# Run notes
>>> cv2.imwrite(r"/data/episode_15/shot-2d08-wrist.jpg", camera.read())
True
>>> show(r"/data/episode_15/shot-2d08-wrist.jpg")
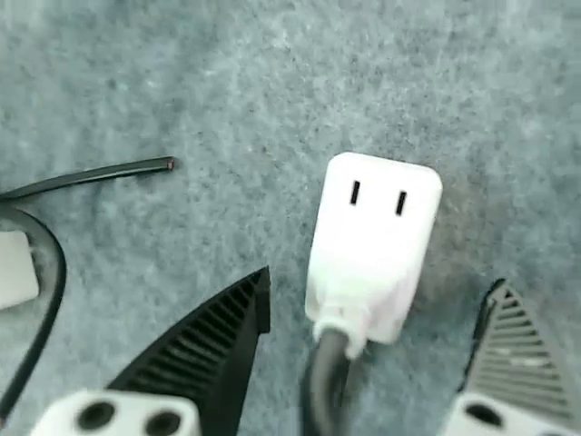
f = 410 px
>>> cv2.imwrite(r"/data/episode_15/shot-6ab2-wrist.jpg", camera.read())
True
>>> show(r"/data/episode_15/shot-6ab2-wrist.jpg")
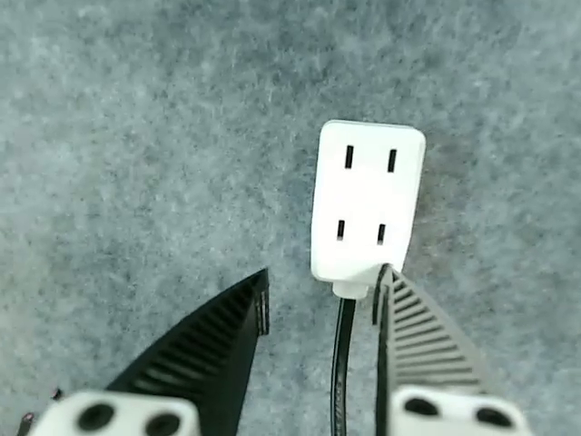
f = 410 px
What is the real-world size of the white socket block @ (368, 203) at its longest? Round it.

~5 centimetres

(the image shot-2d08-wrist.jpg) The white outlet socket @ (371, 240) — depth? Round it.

~11 centimetres

